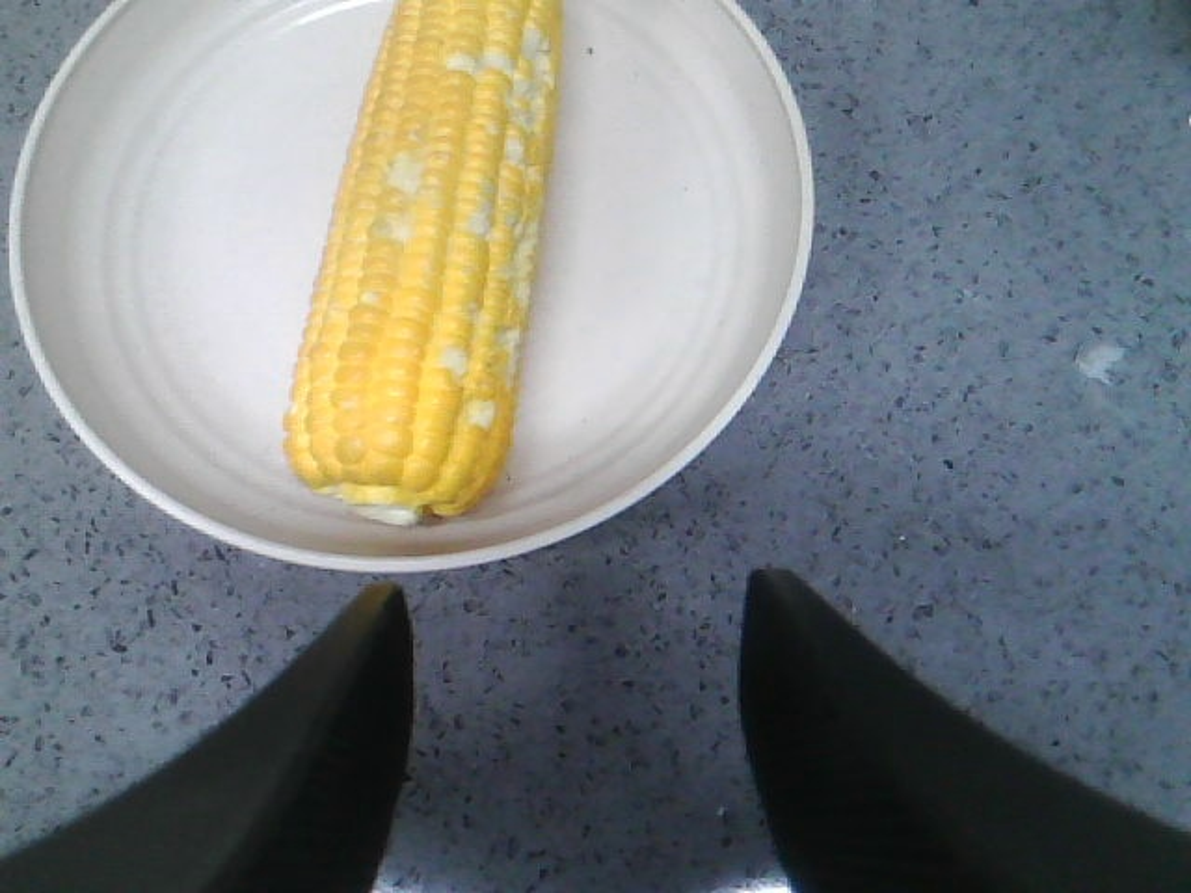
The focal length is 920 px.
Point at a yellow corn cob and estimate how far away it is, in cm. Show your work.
Position in the image: (402, 400)
Edge pixels: (327, 240), (532, 268)
Size in pixels = √((532 - 327)² + (268 - 240)²) = 207 px
Real size ≈ 4.4 cm
Depth = focal length × real size / size in pixels = 920 × 4.4 / 207 = 19.6 cm
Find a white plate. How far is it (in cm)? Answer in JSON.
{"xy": [183, 157], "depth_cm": 24.7}
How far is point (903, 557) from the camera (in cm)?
22.0
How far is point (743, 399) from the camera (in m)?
0.20
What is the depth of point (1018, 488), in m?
0.23
